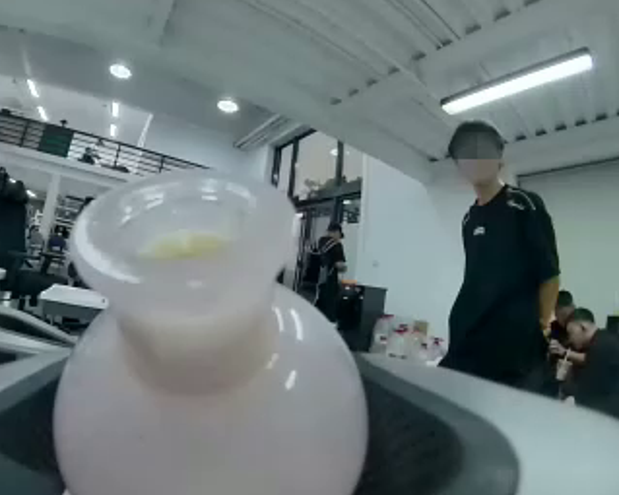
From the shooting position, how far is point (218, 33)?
180.8 centimetres

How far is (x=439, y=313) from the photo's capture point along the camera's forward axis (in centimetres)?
370.4

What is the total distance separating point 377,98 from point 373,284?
2.736m

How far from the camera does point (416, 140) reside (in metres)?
3.407

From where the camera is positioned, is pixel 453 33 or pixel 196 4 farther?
pixel 453 33

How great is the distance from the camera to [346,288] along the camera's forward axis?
3898mm

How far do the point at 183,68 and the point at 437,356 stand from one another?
139.45 inches

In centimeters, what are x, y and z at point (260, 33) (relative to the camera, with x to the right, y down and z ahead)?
(-27.4, -158.6, 184.4)

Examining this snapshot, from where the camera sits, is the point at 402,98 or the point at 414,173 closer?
the point at 402,98

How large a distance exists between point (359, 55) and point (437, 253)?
2.639m

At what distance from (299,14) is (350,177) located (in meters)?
4.024

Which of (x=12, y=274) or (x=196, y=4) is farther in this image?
(x=196, y=4)

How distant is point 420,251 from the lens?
4033 mm

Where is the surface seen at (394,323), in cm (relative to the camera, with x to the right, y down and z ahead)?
(104.5, 90.8, 363.7)

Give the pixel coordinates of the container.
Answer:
(206, 404)

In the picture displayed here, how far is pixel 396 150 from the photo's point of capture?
11.434 ft

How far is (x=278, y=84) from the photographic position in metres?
2.373

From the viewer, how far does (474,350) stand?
103.8 centimetres
